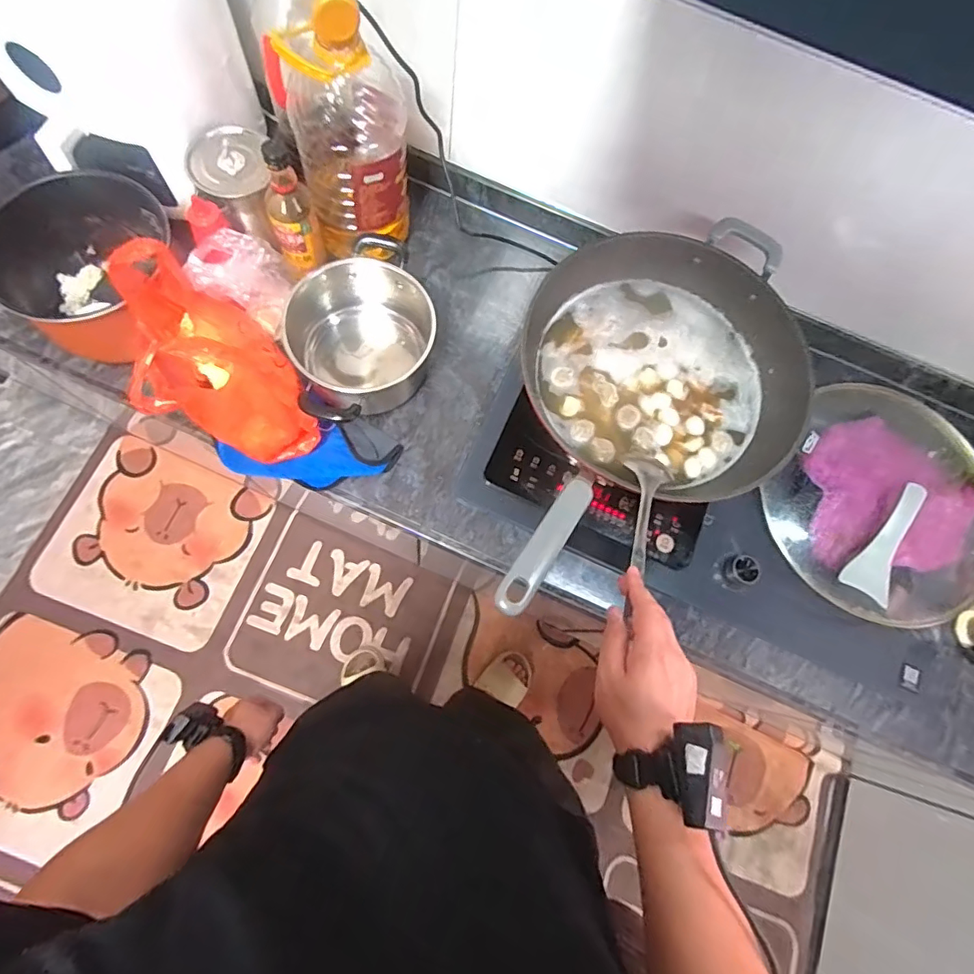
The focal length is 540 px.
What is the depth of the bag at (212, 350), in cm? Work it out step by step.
Edges: (106, 264), (318, 444)
Physical size ≈ 36.1 cm
Apparent size = √((318 − 106)² + (444 − 264)²) = 278 px
Depth = focal length × physical size / apparent size = 540 × 36.1 / 278 = 70.1 cm
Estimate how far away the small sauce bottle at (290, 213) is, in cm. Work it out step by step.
Edges: (266, 140), (307, 273)
Physical size ≈ 19.7 cm
Apparent size = √((307 − 266)² + (273 − 140)²) = 139 px
Depth = focal length × physical size / apparent size = 540 × 19.7 / 139 = 76.5 cm
